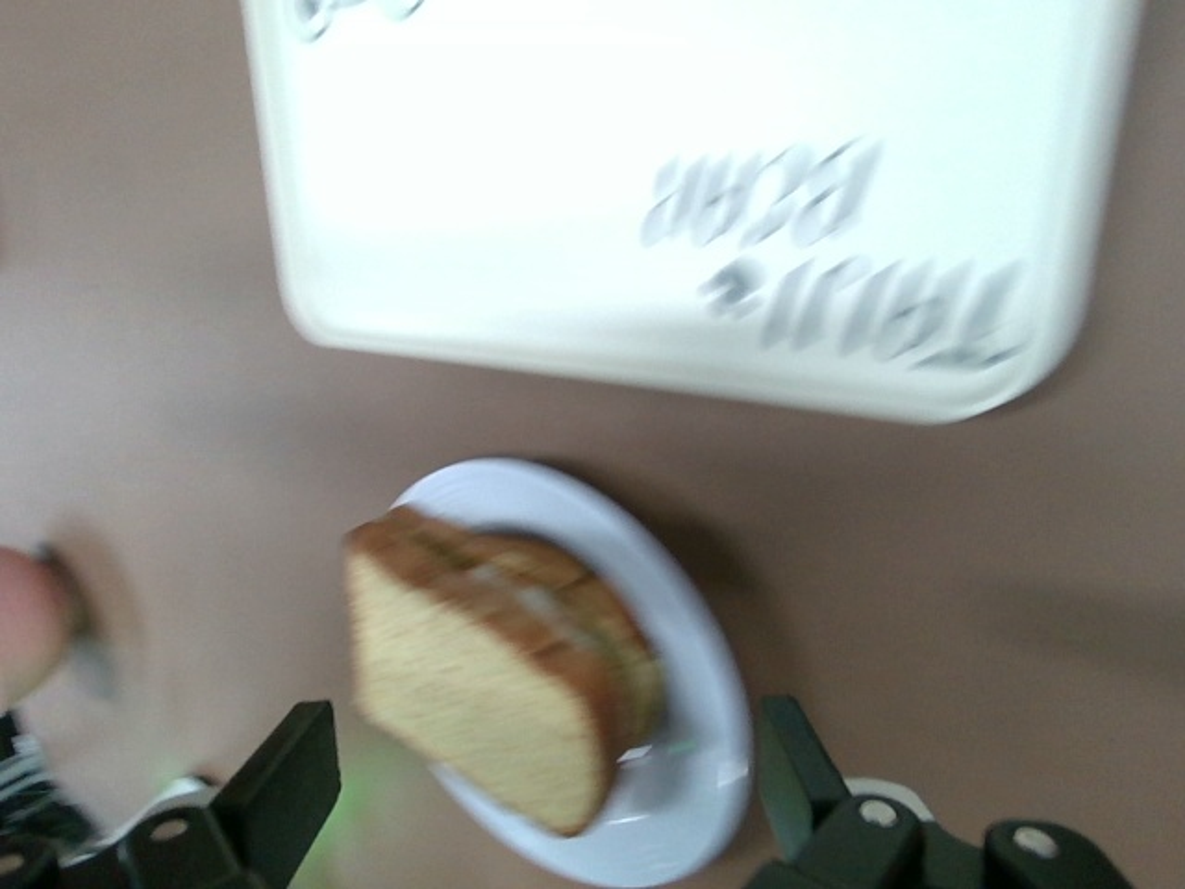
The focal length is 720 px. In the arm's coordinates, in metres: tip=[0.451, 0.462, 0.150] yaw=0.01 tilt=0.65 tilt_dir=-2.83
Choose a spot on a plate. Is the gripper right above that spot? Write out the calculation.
Plate: pixel (676, 804)
Going straight down, the gripper lands at: (792, 507)
Offset right in the image: about -0.031 m
Offset up in the image: about -0.139 m
Image right, in the arm's axes = (cos(yaw), sin(yaw)) = (cos(0.01), sin(0.01)) = (1.000, 0.010)
Image up, in the arm's axes = (-sin(yaw), cos(yaw)) = (-0.010, 1.000)
Move = offset right * image right + offset up * image up = -0.031 * (1.000, 0.010) + (-0.139) * (-0.010, 1.000) = (-0.030, -0.139) m
New position = tip + move = (0.451, 0.462) + (-0.030, -0.139) = (0.421, 0.323) m
Distance to move = sqrt((-0.030)^2 + (-0.139)^2) = 0.142 m
Lined up (within 0.02 m)? 0.142 >= 0.02, so no
